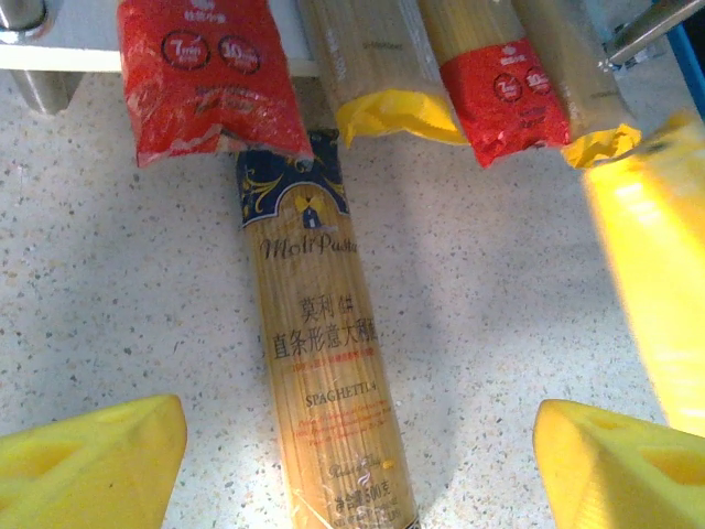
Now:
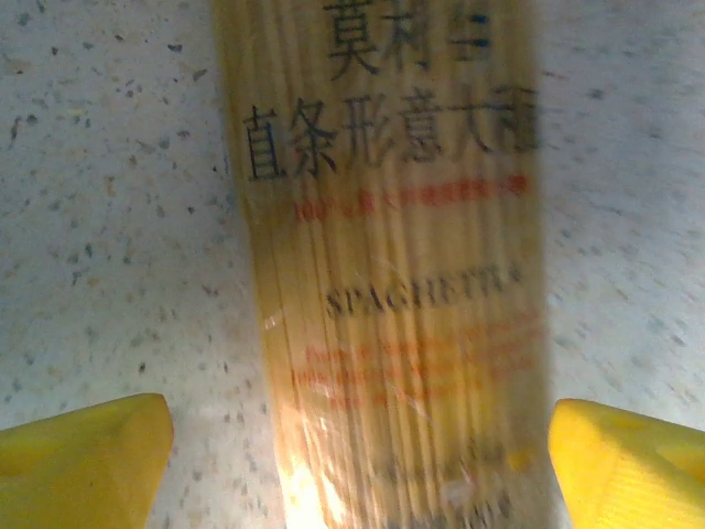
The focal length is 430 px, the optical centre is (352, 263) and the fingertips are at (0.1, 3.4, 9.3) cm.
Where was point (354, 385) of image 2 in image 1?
[318, 434]
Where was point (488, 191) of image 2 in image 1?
[358, 355]
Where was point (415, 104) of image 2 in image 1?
[330, 328]
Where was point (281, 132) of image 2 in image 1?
[287, 341]
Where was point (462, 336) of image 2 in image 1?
[356, 410]
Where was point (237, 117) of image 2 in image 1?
[269, 336]
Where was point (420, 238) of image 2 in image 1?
[337, 374]
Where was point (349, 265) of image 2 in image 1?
[313, 386]
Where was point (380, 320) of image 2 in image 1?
[326, 406]
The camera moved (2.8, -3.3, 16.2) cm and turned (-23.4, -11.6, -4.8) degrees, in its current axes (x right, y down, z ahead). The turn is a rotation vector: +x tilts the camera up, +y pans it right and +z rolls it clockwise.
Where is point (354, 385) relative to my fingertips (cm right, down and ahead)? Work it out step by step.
In image 1: (318, 434)
Lens distortion: small
Corrected for the turn = (318, 434) rotated by (23.4, 11.6, 4.8) degrees = (400, 250)
Disparity in y = 250 - 385 = -135 px
Pixels from centre = 250 - 263 = -13 px
Depth = (focal length · move down - pixels from centre · move ahead) / disparity = (430 · (-3.3) - (-13) · 16.2) / (-135) = (-1419 - (-210.6)) / (-135) = -1208.4 / (-135) = 9.0 cm
Right of the camera = (x - centre x) · depth / focal length = (354 - 352) · 9.0 / 430 = 0.0 cm
Down from the camera = (y - centre y) · depth / focal length = (385 - 263) · 9.0 / 430 = 2.6 cm
Offset = (right, down, depth) - fingertips = (0.0, 2.6, 9.0) - (0.1, 3.4, 9.3) = (-0.1, -0.8, -0.3) cm
Between the fingers? yes
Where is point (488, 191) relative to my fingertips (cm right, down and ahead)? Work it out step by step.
In image 1: (358, 355)
Lens distortion: small
Corrected for the turn = (358, 355) rotated by (23.4, 11.6, 4.8) degrees = (447, 181)
Disparity in x = 447 - 488 = -41 px
Pixels from centre = 447 - 352 = 95 px
Depth = (focal length · move right - pixels from centre · move ahead) / disparity = (430 · 2.8 - 95 · 16.2) / (-41) = (1204 - 1539) / (-41) = -335 / (-41) = 8.2 cm
Right of the camera = (x - centre x) · depth / focal length = (488 - 352) · 8.2 / 430 = 2.6 cm
Down from the camera = (y - centre y) · depth / focal length = (191 - 263) · 8.2 / 430 = -1.4 cm
Offset = (right, down, depth) - fingertips = (2.6, -1.4, 8.2) - (0.1, 3.4, 9.3) = (2.5, -4.8, -1.1) cm
Between the fingers? no
